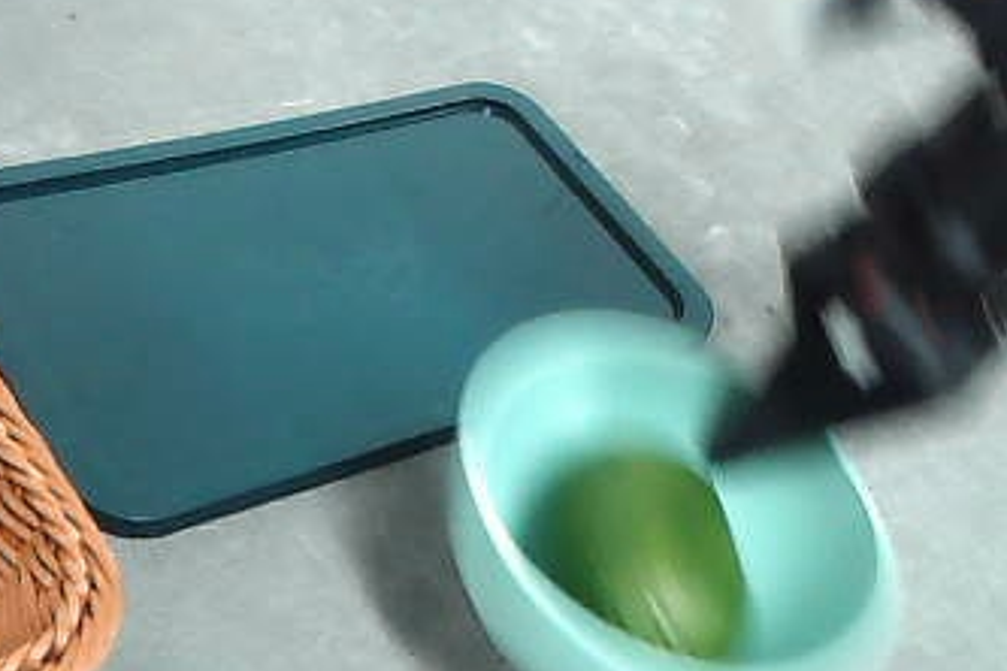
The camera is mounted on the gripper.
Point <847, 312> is 12.0 cm above the table.
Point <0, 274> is 0.0 cm above the table.
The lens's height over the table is 34.1 cm.
